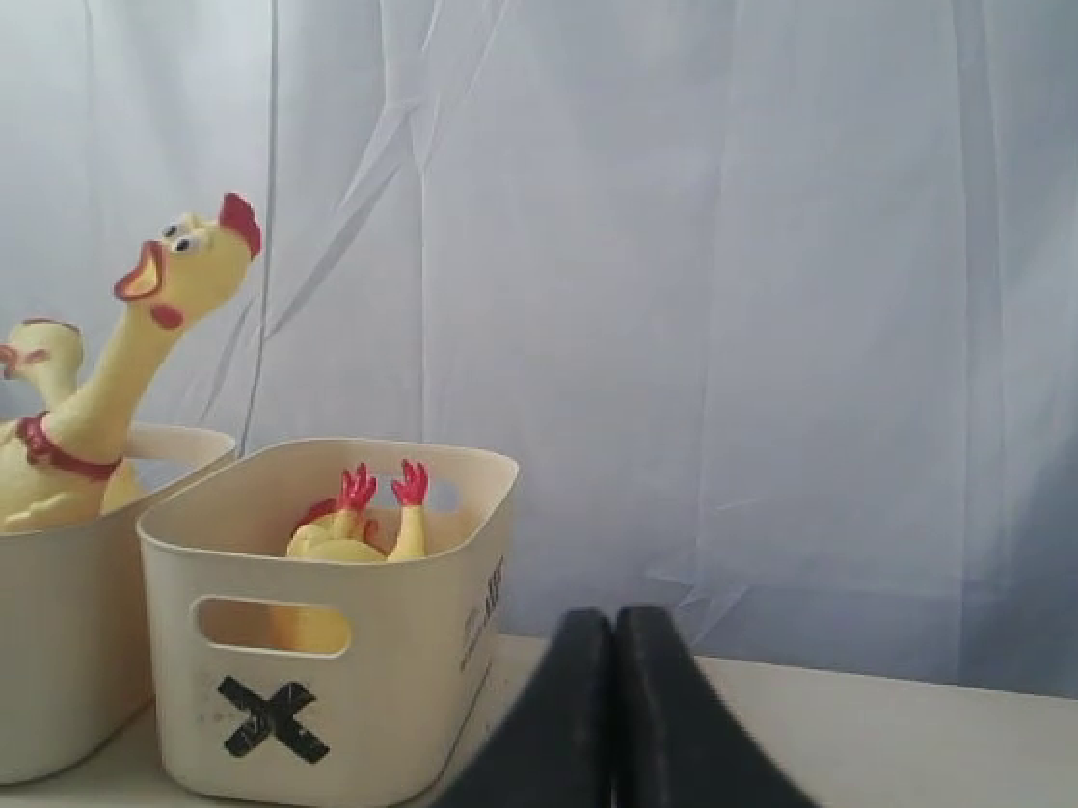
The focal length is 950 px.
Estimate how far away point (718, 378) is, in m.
0.79
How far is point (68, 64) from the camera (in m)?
0.83
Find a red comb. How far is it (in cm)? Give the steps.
Position in the image: (238, 216)
Edges: (224, 203), (261, 242)
Size in the image = sqrt((261 - 224)^2 + (242 - 203)^2) = 54 px
Physical size: about 2.6 cm
Distance from the camera = focal length * physical size / size in the image = 950 * 2.6 / 54 = 45.7 cm
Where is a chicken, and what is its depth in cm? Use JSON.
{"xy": [62, 454], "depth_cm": 48.1}
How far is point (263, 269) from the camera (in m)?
0.84
